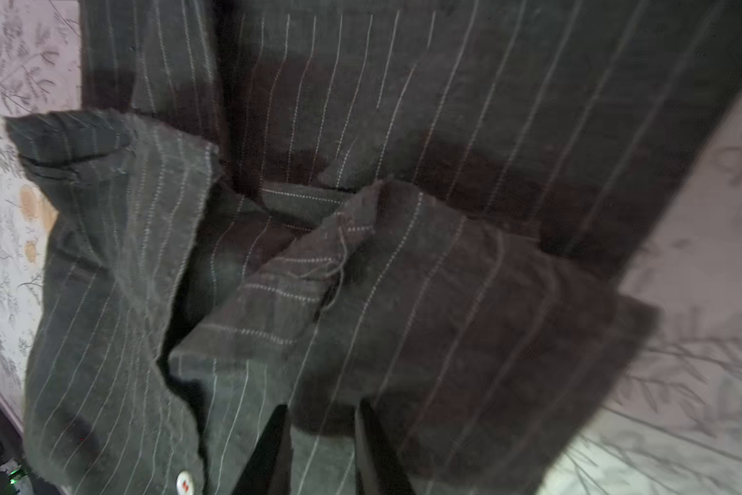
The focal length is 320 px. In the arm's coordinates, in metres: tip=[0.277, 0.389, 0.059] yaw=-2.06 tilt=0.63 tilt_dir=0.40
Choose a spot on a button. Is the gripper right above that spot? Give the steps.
Button: pixel (185, 481)
Where the gripper would land: (328, 414)
Offset right in the picture ~ -0.076 m
Offset up in the picture ~ -0.055 m
Picture right, in the arm's axes = (cos(yaw), sin(yaw)) = (cos(-2.06), sin(-2.06)) = (-0.470, -0.883)
Picture up, in the arm's axes = (-sin(yaw), cos(yaw)) = (0.883, -0.470)
Move = offset right * picture right + offset up * picture up = -0.076 * (-0.470, -0.883) + (-0.055) * (0.883, -0.470) = (-0.013, 0.093) m
New position = tip + move = (0.277, 0.389) + (-0.013, 0.093) = (0.264, 0.482) m
Length of the move = sqrt((-0.013)**2 + 0.093**2) = 0.094 m
Lined up (within 0.02 m)? 0.094 >= 0.02, so no
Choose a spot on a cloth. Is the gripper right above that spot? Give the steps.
Cloth: pixel (325, 187)
Where the gripper would land: (328, 414)
Offset right in the picture ~ -0.009 m
Offset up in the picture ~ 0.066 m
Picture right, in the arm's axes = (cos(yaw), sin(yaw)) = (cos(-2.06), sin(-2.06)) = (-0.470, -0.883)
Picture up, in the arm's axes = (-sin(yaw), cos(yaw)) = (0.883, -0.470)
Move = offset right * picture right + offset up * picture up = -0.009 * (-0.470, -0.883) + 0.066 * (0.883, -0.470) = (0.063, -0.023) m
New position = tip + move = (0.277, 0.389) + (0.063, -0.023) = (0.340, 0.366) m
Length of the move = sqrt(0.063**2 + (-0.023)**2) = 0.067 m
Lined up (within 0.02 m)? 0.067 >= 0.02, so no
